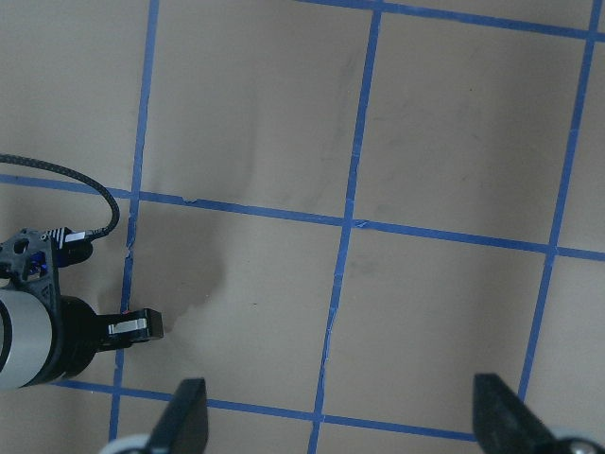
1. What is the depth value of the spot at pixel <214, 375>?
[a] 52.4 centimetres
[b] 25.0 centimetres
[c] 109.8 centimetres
a
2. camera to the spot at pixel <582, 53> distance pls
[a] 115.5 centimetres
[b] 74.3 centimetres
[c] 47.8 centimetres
c
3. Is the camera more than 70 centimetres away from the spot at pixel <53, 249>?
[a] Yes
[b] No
b
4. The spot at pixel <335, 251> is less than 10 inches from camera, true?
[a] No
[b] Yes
a
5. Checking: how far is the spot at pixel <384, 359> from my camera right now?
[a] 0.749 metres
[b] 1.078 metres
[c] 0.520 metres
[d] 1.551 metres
c
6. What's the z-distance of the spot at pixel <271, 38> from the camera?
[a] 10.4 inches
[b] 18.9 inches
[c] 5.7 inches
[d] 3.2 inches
b
